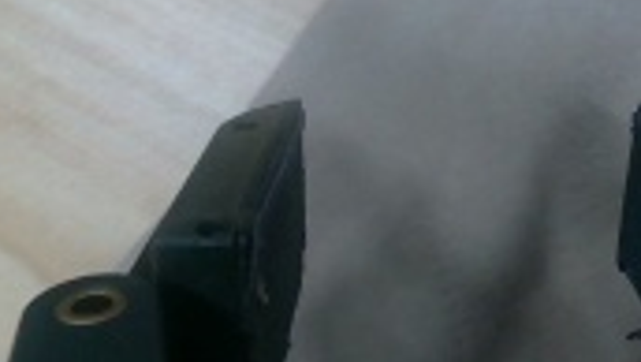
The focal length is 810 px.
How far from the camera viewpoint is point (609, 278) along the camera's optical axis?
0.112 metres

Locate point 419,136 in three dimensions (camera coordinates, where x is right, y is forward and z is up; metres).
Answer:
(0.016, 0.129, 0.007)

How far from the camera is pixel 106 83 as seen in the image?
0.150 metres

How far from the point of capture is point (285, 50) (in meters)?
0.148

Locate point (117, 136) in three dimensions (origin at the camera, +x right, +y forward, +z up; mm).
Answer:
(-35, 145, 8)

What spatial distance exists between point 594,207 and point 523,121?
18 mm

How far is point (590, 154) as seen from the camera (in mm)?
124

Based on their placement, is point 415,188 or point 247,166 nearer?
point 247,166

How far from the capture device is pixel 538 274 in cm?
11.3

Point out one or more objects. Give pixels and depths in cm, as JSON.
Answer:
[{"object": "tan glove", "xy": [586, 5], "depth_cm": 13.9}]

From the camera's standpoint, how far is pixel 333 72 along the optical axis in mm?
140

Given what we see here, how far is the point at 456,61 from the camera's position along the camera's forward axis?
0.136 m

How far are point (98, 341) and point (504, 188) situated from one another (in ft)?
0.236

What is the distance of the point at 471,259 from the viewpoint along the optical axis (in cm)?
11.4

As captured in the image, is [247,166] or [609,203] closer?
[247,166]

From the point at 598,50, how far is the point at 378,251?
53 millimetres

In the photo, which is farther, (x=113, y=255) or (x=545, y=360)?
(x=113, y=255)

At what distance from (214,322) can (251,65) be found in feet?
0.274
